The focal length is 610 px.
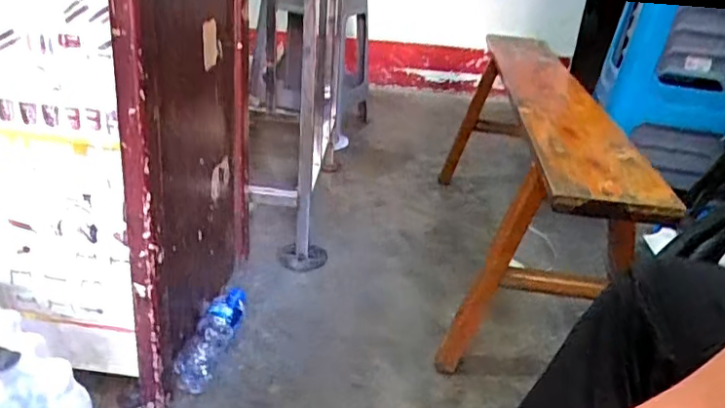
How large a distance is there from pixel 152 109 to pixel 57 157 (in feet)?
0.554

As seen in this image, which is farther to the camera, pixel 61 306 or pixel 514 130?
pixel 514 130

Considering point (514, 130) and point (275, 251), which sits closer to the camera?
point (275, 251)

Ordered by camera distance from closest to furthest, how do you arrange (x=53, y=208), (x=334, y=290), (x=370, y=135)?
1. (x=53, y=208)
2. (x=334, y=290)
3. (x=370, y=135)

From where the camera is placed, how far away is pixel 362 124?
203.2 cm

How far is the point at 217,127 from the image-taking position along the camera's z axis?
129.9 centimetres

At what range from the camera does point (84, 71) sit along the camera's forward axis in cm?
71.4

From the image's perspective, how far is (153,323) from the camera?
2.633 ft

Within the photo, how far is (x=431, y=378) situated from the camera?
101.2 cm

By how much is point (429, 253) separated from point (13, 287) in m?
0.836

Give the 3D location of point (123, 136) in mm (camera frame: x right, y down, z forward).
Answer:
(-269, -76, 690)

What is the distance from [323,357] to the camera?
41.07 inches

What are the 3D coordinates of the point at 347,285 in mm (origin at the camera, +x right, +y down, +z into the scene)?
(-30, 163, 1229)

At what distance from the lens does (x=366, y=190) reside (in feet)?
5.847

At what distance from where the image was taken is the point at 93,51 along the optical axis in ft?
2.309

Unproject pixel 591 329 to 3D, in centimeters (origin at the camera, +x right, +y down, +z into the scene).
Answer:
(19.8, 10.9, 53.2)

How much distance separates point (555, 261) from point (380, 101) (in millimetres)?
1061

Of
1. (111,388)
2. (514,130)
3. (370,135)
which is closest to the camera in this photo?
(111,388)

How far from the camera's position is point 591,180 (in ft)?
2.503

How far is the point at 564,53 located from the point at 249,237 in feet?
4.732

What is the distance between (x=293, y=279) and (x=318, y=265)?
94 mm

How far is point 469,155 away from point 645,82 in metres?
0.464

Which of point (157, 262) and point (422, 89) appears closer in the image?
point (157, 262)
